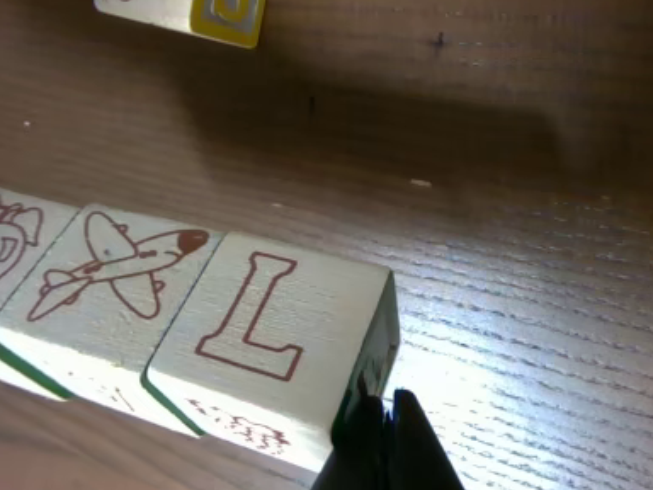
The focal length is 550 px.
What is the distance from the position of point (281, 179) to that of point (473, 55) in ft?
0.21

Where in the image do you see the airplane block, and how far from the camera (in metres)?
(106, 274), 0.097 metres

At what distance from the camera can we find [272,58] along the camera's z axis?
15.6 cm

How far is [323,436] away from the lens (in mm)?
77

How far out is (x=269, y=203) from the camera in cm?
16.4

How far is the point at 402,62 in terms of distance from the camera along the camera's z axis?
140 mm

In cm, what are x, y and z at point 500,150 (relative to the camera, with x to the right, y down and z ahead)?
(4.3, -2.3, 13.3)

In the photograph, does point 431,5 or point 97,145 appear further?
point 97,145

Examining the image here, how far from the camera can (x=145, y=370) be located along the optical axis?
86 mm

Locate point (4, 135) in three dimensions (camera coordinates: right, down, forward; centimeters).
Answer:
(-11.7, -4.0, 20.9)

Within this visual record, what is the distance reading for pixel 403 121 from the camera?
0.467 feet

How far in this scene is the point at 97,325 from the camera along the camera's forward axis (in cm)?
9.1

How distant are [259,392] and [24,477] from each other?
21.2 centimetres

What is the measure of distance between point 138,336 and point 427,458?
0.158 ft

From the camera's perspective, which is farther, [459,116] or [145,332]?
[459,116]

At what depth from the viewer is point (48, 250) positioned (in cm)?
10.2

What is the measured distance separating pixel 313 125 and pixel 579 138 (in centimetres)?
7.0

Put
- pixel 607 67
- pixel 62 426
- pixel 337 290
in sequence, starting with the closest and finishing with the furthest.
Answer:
pixel 337 290
pixel 607 67
pixel 62 426
